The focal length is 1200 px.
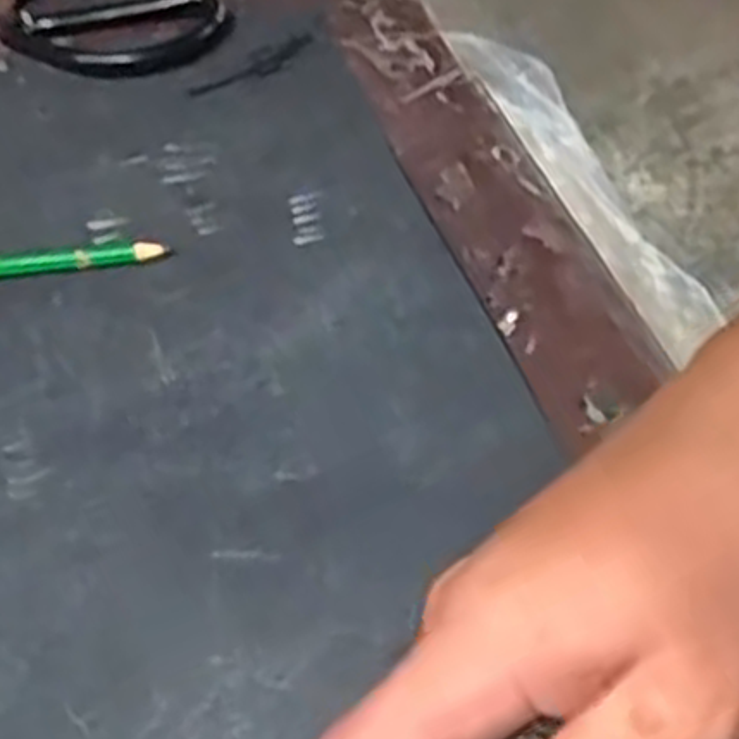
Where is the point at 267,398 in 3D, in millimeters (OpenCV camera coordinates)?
(-34, 10, 404)

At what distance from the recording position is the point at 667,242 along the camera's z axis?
1.638 m

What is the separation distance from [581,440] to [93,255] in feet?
0.634

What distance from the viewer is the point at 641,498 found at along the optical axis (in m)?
0.262

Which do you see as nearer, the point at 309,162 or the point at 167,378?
the point at 167,378

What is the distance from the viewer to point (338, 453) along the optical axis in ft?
1.266

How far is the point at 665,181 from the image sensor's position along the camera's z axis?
5.638ft

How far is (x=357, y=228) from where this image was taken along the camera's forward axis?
18.06 inches

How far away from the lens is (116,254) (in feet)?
1.482

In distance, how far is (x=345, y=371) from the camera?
40.8 centimetres

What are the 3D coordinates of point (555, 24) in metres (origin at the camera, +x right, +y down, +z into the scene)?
(0.295, -0.548, 1.959)

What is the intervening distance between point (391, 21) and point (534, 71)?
3.387 ft

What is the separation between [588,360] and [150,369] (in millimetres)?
151

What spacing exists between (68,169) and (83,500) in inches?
6.83

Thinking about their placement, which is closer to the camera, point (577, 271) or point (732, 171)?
point (577, 271)

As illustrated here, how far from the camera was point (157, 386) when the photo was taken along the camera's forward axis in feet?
1.349

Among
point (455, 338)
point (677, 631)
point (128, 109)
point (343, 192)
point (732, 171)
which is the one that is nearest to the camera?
point (677, 631)

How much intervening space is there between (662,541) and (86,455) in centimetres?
20.8

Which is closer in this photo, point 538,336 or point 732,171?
point 538,336

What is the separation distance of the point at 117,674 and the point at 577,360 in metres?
0.188

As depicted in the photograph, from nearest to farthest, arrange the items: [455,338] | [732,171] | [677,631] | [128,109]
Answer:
[677,631] → [455,338] → [128,109] → [732,171]

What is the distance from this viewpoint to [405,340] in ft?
1.361

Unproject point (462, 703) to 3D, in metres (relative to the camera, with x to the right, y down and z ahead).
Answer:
(0.020, 0.071, 0.254)
